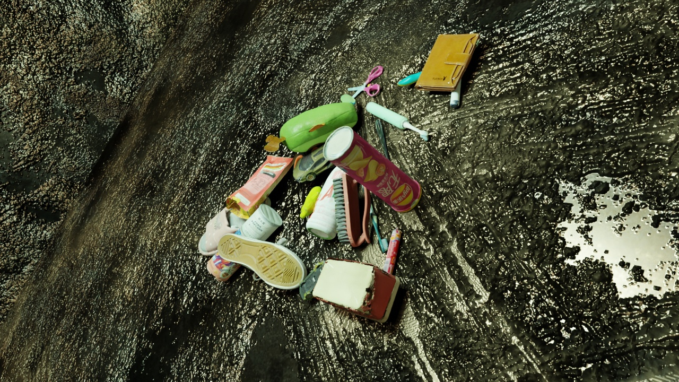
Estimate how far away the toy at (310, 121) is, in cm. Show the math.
Edges: (264, 148), (355, 100)
Actual span parallel to the image plane ≈ 24.9 cm
Span in the image = sqrt((355 - 264)^2 + (148 - 100)^2) = 103 px
Focal length ≈ 490 px
Distance from the camera = focal length * actual span / span in the image = 490 * 24.9 / 103 = 118.5 cm
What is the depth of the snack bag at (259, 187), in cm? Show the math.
Edges: (286, 157), (233, 213)
Actual span parallel to the image plane ≈ 20.2 cm
Span in the image = sqrt((286 - 233)^2 + (213 - 157)^2) = 77 px
Distance from the camera = focal length * actual span / span in the image = 490 * 20.2 / 77 = 128.5 cm
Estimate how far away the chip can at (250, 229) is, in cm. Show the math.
Edges: (274, 210), (214, 276)
Actual span parallel to the image plane ≈ 22.3 cm
Span in the image = sqrt((274 - 214)^2 + (276 - 210)^2) = 89 px
Distance from the camera = focal length * actual span / span in the image = 490 * 22.3 / 89 = 122.8 cm
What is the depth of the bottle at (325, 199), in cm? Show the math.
Edges: (335, 167), (326, 240)
Actual span parallel to the image plane ≈ 16.0 cm
Span in the image = sqrt((335 - 326)^2 + (240 - 167)^2) = 74 px
Distance from the camera = focal length * actual span / span in the image = 490 * 16.0 / 74 = 105.9 cm
